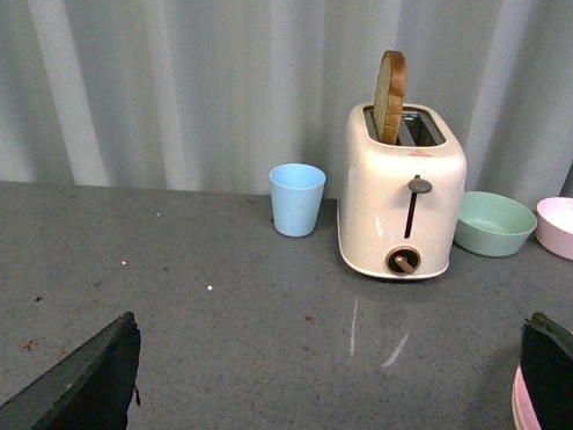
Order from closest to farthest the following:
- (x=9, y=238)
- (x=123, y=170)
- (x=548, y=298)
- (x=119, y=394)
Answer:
(x=119, y=394)
(x=548, y=298)
(x=9, y=238)
(x=123, y=170)

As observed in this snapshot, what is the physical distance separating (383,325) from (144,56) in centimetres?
49.9

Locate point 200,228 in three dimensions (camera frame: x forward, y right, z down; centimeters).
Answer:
(67.0, -12.4, 2.0)

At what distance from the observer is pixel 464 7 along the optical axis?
2.047 feet

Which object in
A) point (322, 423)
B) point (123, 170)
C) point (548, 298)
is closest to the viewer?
point (322, 423)

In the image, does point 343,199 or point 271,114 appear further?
point 271,114

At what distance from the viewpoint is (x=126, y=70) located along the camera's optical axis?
2.289ft

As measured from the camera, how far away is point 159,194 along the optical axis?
76.5 cm

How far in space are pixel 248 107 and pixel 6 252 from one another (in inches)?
15.33

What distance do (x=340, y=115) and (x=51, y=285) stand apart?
0.463 metres

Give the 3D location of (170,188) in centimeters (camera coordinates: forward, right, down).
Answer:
(78.0, -19.5, -4.4)

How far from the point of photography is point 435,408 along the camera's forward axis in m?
0.409

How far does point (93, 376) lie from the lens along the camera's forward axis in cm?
7.7

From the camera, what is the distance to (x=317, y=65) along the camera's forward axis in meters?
0.682

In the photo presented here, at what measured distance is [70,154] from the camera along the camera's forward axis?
752 millimetres

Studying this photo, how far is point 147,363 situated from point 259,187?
38.7 centimetres

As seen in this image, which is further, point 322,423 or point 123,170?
point 123,170

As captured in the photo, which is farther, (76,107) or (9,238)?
(76,107)

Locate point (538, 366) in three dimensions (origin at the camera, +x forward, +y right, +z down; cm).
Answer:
(9.2, 5.1, 3.1)

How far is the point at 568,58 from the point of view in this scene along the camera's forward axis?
0.615 m

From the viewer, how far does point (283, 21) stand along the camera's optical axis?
2.038ft

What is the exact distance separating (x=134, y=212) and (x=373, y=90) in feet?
1.307

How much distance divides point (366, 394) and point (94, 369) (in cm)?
38.3
